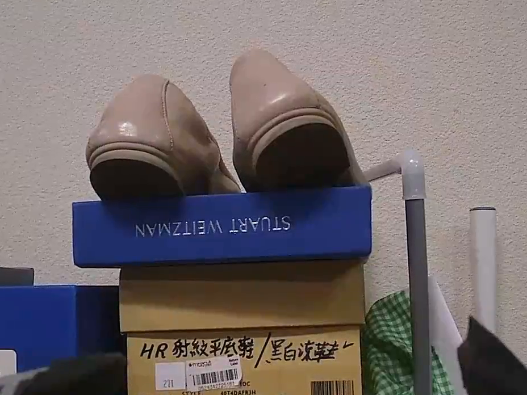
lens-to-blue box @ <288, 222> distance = 29.1 centimetres.
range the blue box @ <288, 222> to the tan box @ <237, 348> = 8.6 centimetres.
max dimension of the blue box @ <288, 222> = 16.6 centimetres.
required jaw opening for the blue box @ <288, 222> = 3.6 centimetres.
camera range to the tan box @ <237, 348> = 32.4 centimetres.
